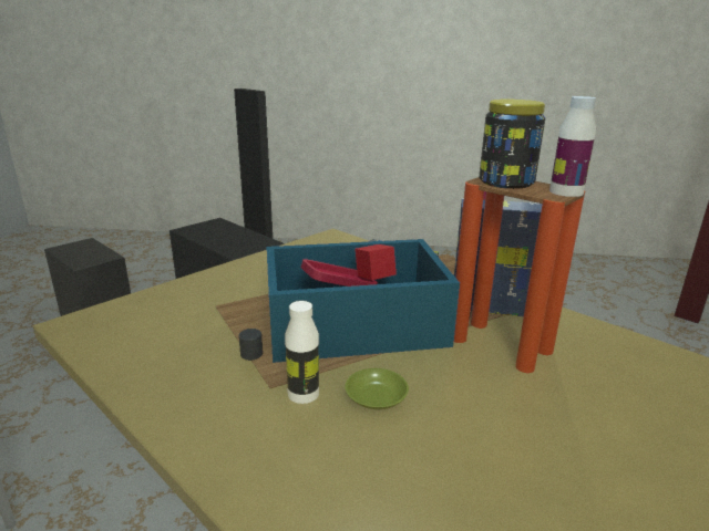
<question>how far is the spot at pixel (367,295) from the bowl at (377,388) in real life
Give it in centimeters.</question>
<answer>14.1 cm</answer>
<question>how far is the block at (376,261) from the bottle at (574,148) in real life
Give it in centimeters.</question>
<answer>35.4 cm</answer>
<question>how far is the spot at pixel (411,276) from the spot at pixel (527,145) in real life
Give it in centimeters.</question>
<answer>37.0 cm</answer>
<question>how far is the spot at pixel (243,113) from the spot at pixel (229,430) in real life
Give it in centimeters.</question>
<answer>237.1 cm</answer>
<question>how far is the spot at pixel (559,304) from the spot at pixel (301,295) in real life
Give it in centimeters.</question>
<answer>40.5 cm</answer>
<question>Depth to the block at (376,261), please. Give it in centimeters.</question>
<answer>88.1 cm</answer>
